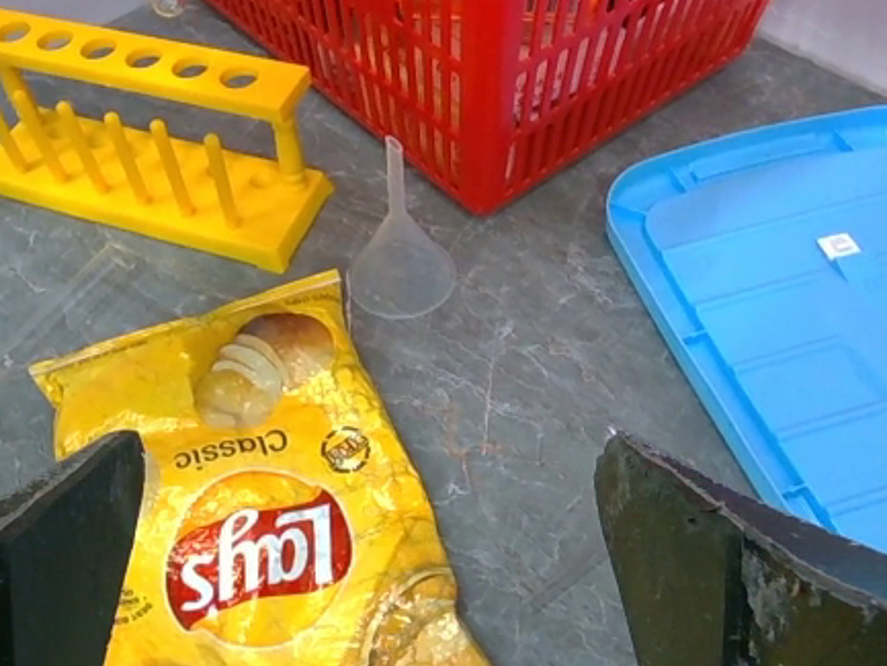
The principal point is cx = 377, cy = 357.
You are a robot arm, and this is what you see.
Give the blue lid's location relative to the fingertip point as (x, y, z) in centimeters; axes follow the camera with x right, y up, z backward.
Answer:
(25.9, 6.8, -29.8)
